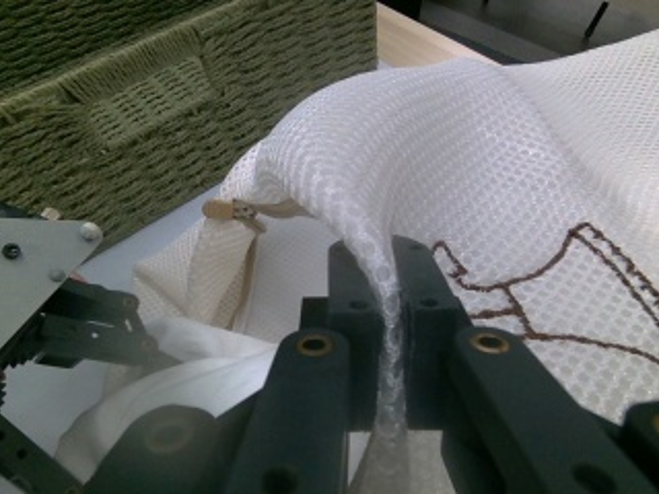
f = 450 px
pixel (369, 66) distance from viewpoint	388 mm
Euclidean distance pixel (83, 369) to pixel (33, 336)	102 mm
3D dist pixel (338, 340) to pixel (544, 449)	33 mm
